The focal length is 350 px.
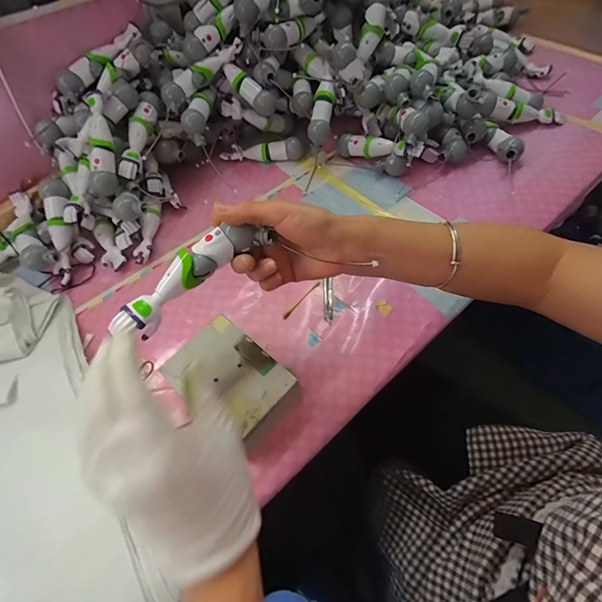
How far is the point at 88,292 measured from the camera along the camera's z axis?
0.511 meters

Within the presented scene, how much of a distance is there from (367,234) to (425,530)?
403 mm

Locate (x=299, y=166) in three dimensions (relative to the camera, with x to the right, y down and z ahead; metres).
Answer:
(-0.003, -0.238, 0.619)

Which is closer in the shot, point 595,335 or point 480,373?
point 595,335

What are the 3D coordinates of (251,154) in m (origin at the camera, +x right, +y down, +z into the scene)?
(-0.088, -0.260, 0.622)

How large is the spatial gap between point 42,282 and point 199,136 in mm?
326

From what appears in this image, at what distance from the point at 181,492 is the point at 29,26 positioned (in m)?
0.633

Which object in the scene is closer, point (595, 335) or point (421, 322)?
point (595, 335)

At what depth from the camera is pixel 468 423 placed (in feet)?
2.011

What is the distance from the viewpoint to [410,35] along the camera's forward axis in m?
0.629

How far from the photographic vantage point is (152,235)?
21.50 inches

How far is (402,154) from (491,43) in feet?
1.066

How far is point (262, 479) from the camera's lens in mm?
359

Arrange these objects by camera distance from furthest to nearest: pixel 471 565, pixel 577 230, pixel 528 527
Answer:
pixel 577 230, pixel 471 565, pixel 528 527

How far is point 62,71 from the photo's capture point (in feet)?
1.704

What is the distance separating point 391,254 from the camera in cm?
31.0

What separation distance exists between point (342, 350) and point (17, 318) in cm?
42.6

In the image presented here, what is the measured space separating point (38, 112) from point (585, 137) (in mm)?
864

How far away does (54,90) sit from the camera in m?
0.533

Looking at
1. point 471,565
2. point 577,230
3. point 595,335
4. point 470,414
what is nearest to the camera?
point 595,335

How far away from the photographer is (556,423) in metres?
0.562

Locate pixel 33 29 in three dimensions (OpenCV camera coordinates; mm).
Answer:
(-367, -372, 481)

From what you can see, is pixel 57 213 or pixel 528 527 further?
pixel 57 213
